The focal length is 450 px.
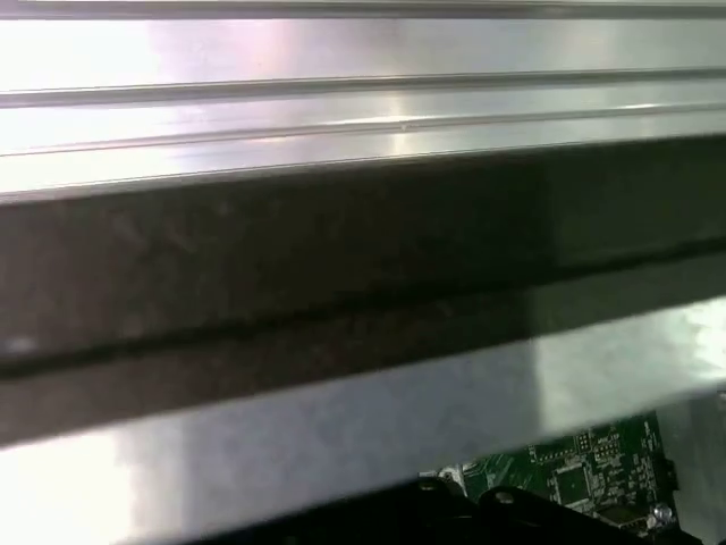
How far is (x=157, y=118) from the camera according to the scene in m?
0.19

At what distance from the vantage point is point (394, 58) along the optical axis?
21.8cm

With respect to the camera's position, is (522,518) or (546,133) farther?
(546,133)

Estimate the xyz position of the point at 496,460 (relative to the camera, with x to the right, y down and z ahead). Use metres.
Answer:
(0.056, 0.075, 0.184)

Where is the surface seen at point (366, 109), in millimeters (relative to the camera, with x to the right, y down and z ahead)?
(3, -79, 213)

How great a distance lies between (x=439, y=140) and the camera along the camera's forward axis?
22.2cm

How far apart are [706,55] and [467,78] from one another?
0.500 feet

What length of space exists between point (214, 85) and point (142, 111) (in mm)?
33

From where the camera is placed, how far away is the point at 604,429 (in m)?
0.20

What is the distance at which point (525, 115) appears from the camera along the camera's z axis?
0.23 m

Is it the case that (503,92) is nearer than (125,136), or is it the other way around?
(125,136)

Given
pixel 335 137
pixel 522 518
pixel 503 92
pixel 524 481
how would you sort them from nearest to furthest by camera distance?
pixel 522 518 < pixel 524 481 < pixel 335 137 < pixel 503 92

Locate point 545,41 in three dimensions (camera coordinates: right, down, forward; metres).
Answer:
(0.099, -0.126, 0.239)

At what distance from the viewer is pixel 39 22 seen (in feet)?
0.60

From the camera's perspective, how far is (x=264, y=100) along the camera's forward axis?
202 mm

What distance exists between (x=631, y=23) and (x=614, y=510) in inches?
10.03

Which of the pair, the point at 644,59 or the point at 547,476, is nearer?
the point at 547,476

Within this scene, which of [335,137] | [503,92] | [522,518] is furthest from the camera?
[503,92]

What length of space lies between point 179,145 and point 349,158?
0.07 metres

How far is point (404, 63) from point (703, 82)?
183 millimetres

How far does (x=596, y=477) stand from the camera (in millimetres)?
195

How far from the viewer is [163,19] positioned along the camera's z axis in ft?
0.64

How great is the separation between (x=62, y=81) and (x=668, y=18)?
0.32m
